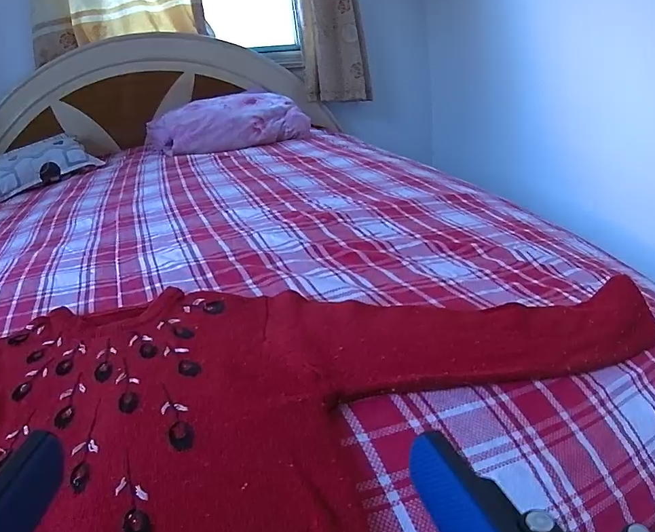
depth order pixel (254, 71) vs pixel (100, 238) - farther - pixel (254, 71)
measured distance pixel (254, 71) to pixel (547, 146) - 1.28 m
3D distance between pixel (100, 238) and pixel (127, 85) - 1.22 m
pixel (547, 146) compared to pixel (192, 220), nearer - pixel (192, 220)
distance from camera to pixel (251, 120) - 1.42 m
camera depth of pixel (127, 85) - 1.54 m
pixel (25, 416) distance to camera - 0.28 m
